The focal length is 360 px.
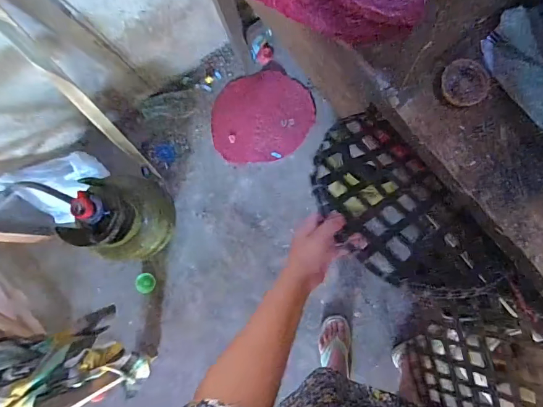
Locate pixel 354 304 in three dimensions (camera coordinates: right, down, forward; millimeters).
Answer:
(276, 334, 1158)

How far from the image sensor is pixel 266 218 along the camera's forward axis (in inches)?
49.40

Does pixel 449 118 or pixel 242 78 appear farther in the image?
pixel 242 78

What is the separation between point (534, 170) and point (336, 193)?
275 mm

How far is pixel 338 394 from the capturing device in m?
0.725

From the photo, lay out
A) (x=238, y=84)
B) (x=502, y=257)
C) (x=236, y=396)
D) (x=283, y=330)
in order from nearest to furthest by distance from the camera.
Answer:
(x=236, y=396) < (x=283, y=330) < (x=502, y=257) < (x=238, y=84)

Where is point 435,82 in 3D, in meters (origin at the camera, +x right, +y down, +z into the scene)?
(0.224, -0.165, 0.464)

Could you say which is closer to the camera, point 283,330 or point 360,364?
point 283,330

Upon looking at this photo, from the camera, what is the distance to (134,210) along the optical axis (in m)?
1.063

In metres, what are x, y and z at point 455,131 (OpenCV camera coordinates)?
(0.250, -0.098, 0.459)

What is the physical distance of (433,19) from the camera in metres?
0.455

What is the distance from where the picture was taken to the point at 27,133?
1154mm

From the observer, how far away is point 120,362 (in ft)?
3.315

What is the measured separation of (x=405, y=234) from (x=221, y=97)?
0.989 meters

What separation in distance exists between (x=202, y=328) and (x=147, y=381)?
23.9 centimetres

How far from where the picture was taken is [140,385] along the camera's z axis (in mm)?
1233

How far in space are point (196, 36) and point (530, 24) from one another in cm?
101.3

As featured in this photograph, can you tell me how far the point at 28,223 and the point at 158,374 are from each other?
68.0 cm

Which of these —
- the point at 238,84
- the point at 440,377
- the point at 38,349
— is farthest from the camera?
the point at 238,84

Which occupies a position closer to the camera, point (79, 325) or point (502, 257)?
point (502, 257)

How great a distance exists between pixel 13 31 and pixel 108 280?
0.873 meters

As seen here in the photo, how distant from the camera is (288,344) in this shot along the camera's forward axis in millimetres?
431

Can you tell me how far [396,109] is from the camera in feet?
1.570
